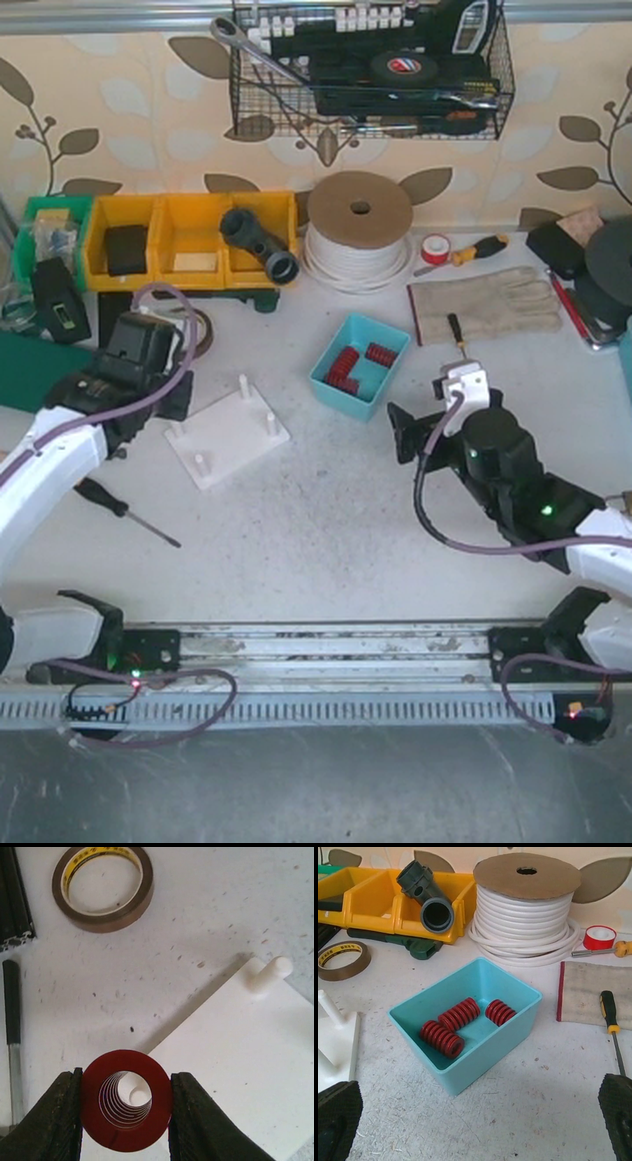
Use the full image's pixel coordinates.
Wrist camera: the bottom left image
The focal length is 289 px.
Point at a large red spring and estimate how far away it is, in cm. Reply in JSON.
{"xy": [126, 1131], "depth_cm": 8.8}
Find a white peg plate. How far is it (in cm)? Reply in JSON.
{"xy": [255, 1058], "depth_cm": 22.7}
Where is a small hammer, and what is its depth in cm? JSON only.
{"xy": [13, 1050], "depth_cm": 25.3}
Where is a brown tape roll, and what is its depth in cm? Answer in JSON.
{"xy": [102, 882], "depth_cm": 29.3}
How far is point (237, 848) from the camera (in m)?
0.279
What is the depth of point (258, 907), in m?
0.262
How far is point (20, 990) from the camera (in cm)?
27.9
